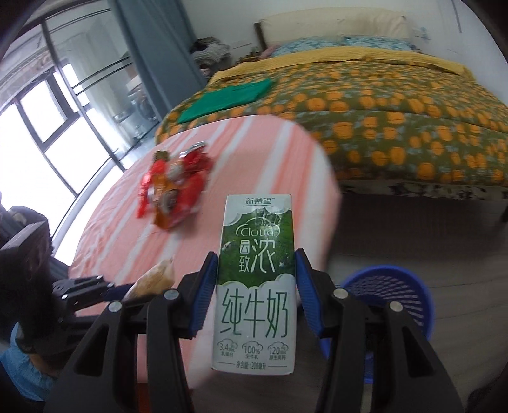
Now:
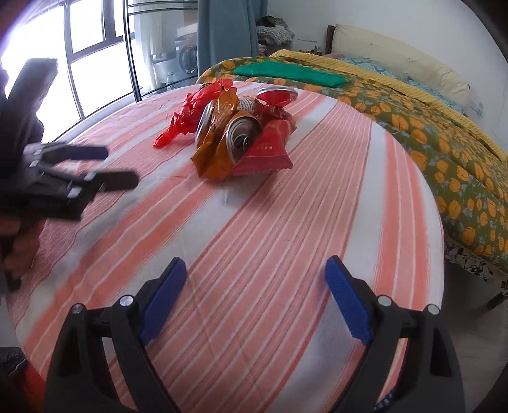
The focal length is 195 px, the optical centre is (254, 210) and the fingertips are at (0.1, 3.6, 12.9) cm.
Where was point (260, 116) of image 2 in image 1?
[183, 178]
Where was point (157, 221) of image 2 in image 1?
[148, 261]
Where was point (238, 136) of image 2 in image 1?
[171, 201]
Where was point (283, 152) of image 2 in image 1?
[195, 201]
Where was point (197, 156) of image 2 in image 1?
[154, 221]
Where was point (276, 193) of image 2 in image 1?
[200, 223]
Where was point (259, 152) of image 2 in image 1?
[179, 210]
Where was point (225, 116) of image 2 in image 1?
[160, 193]
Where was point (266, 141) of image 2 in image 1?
[182, 201]
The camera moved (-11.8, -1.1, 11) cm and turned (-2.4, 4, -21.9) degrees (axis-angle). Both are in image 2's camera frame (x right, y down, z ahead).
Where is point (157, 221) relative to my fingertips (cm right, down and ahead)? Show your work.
In image 1: (148, 261)
Lens distortion: too large to triangulate
Depth ≈ 14.0 cm
Right of the camera ≈ -7.7 cm
Down from the camera ≈ 0.9 cm
Offset = (right, down, depth) - fingertips = (-7.7, 0.9, 14.0) - (0.1, 3.6, 12.9) = (-7.8, -2.7, 1.1) cm
Between the fingers? no
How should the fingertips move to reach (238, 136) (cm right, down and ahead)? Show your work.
In image 1: (171, 201)
Lens distortion: too large to triangulate
Depth ≈ 14.4 cm
Right of the camera ≈ -1.3 cm
Down from the camera ≈ -5.8 cm
Offset = (right, down, depth) - fingertips = (-1.3, -5.8, 14.4) - (0.1, 3.6, 12.9) = (-1.4, -9.4, 1.5) cm
Between the fingers? no
